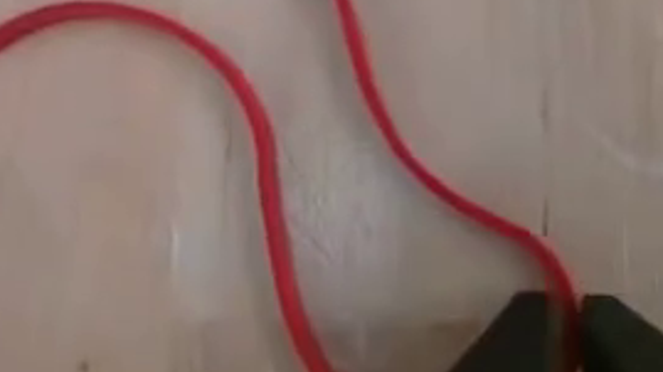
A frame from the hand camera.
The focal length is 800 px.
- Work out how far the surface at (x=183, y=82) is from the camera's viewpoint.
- About 0.110 m.
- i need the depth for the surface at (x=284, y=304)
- About 0.106 m.
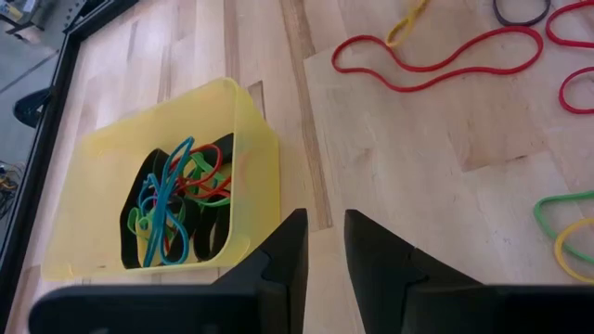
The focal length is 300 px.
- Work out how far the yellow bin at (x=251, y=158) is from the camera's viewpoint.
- About 0.198 m.
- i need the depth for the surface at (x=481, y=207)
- About 0.170 m.
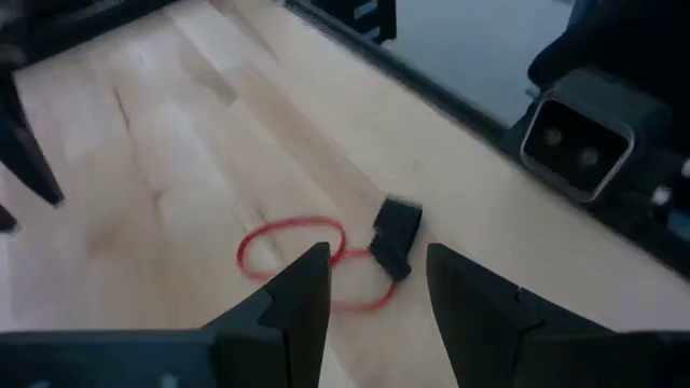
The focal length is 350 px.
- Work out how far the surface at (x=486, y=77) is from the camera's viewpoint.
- About 1.199 m.
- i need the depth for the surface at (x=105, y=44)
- About 0.356 m.
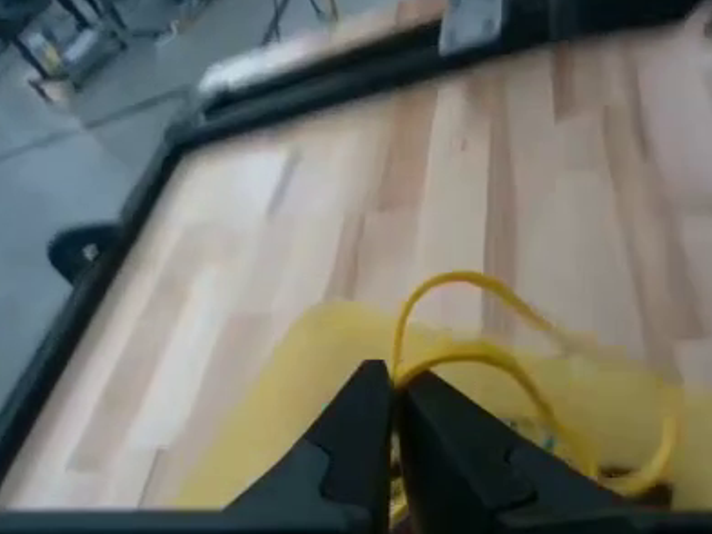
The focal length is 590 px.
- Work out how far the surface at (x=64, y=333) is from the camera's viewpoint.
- About 0.441 m.
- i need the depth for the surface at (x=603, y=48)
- About 0.419 m.
